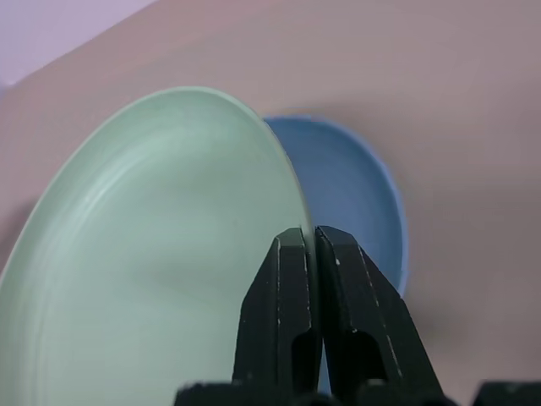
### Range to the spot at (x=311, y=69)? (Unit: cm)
About 24.7 cm

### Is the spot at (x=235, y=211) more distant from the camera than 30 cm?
No

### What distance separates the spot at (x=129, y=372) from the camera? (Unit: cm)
About 13.7 cm

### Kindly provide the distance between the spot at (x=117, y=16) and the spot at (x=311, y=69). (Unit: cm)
About 39.3 cm

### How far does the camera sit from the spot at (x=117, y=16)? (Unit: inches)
About 19.2 in

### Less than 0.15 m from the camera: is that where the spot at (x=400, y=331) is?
Yes

